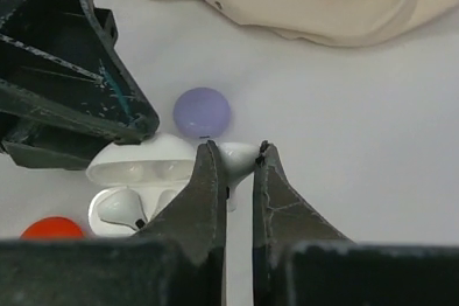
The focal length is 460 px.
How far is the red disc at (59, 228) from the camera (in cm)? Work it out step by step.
Physical span: about 3.7 cm
Edges: (28, 228), (80, 228)
Span in the image = 80 - 28 = 52 px
Distance = focal length * physical span / span in the image = 460 * 3.7 / 52 = 32.7 cm
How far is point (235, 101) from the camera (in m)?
0.414
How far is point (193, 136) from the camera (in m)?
0.379
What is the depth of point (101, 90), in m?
0.186
